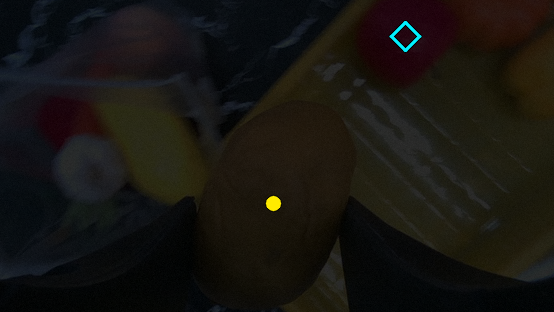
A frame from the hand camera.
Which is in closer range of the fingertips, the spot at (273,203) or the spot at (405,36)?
spot at (273,203)
